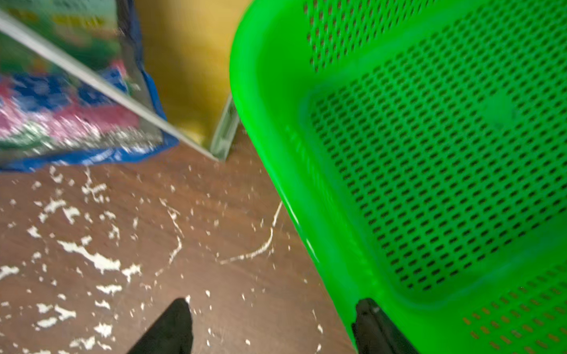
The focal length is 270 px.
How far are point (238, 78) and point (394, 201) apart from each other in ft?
0.508

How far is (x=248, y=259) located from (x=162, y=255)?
0.080m

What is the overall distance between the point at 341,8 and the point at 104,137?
6.93 inches

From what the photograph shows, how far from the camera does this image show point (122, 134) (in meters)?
0.163

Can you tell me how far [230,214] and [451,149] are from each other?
192 millimetres

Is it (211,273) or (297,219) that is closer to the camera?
(297,219)

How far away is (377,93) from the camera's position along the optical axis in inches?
9.37

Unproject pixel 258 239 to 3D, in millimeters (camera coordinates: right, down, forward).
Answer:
(-23, 50, 236)

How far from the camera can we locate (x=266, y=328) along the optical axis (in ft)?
0.741

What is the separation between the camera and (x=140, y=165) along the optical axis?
0.255 meters

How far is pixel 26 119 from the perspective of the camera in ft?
0.485

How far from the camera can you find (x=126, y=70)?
0.581 ft

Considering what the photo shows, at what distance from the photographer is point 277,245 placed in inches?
9.23

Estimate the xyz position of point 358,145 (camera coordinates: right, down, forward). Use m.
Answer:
(0.064, -0.026, 0.232)

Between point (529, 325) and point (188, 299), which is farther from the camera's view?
point (188, 299)

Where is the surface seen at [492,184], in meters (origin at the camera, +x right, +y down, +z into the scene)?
(0.163, 0.005, 0.218)

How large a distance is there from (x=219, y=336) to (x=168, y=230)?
0.314ft

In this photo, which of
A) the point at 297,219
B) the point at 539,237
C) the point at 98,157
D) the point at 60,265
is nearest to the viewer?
the point at 297,219

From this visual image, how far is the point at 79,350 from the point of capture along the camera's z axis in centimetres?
23.6

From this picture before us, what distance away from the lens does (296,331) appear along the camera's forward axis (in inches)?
8.81

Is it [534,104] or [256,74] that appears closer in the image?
[256,74]

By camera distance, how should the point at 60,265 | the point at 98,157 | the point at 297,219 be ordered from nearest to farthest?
the point at 297,219
the point at 98,157
the point at 60,265

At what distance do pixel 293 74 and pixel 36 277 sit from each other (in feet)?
0.974
